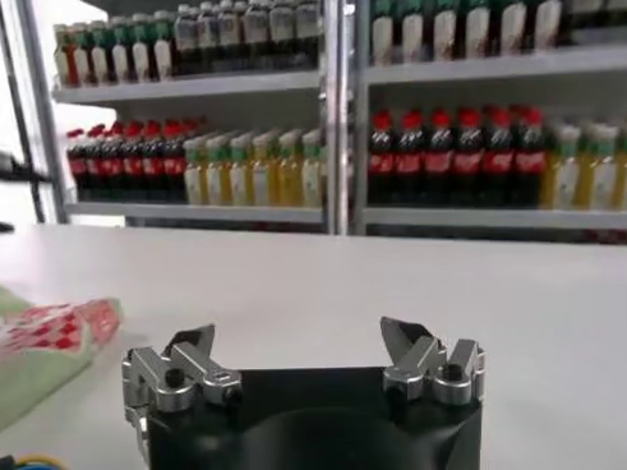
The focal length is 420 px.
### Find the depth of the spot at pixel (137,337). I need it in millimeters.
roughly 395 mm

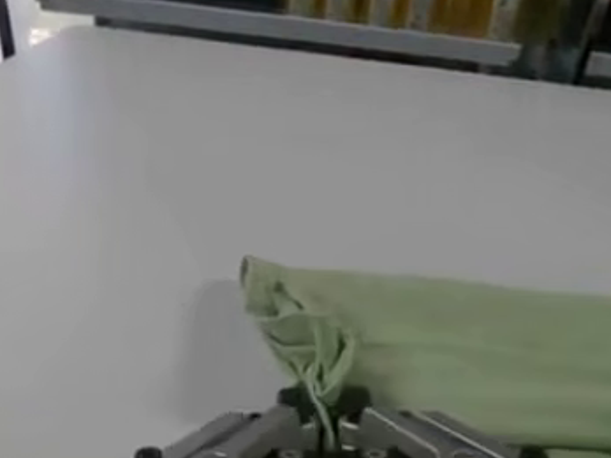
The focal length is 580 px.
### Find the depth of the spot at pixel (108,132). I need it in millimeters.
roughly 388 mm

